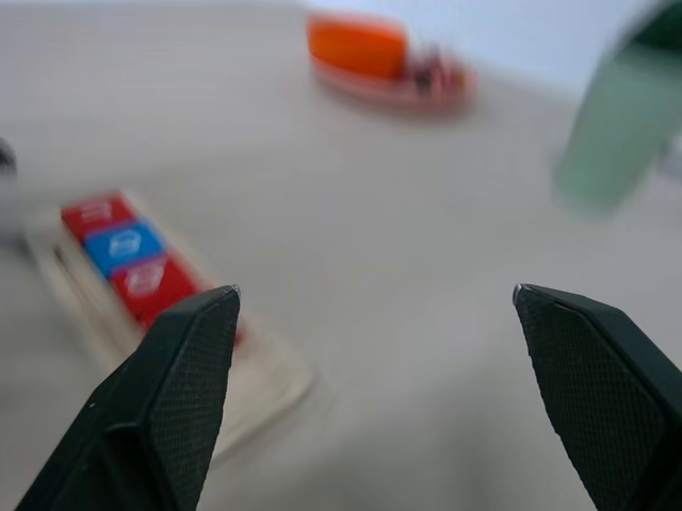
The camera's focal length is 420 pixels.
The point at 108,332 — depth?
A) 0.09 m
B) 0.18 m
B
Is the point at 123,209 nearer the camera than the point at 164,325 is?
A) Yes
B) No
B
Give me the range from the camera to the point at 167,411.
A) 0.06 m
B) 0.12 m
A
What depth does the camera see the point at 72,334 at?
A) 0.05 m
B) 0.19 m
C) 0.10 m
B
